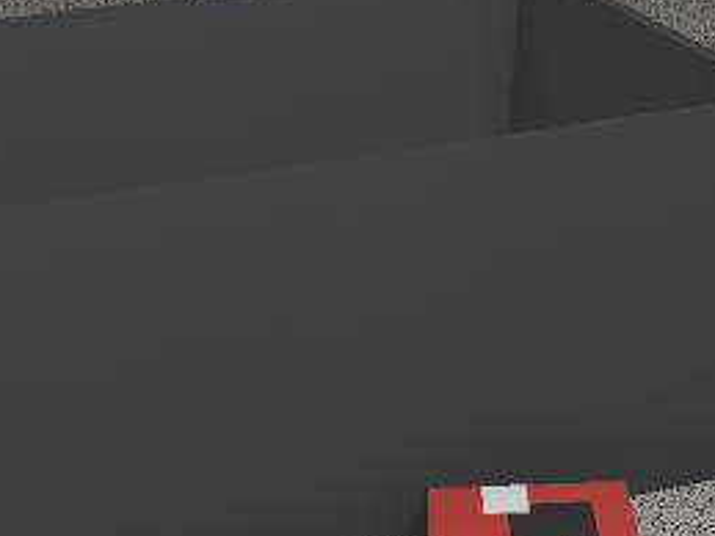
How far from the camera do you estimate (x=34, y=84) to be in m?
0.666

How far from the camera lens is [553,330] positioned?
45.6 cm

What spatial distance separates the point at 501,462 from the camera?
0.477m

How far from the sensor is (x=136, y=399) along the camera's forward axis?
16.87 inches

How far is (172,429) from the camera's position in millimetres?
437

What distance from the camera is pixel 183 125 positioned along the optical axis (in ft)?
2.275

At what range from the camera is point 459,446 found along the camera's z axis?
46.9 cm

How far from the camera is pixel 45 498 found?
43.7 centimetres
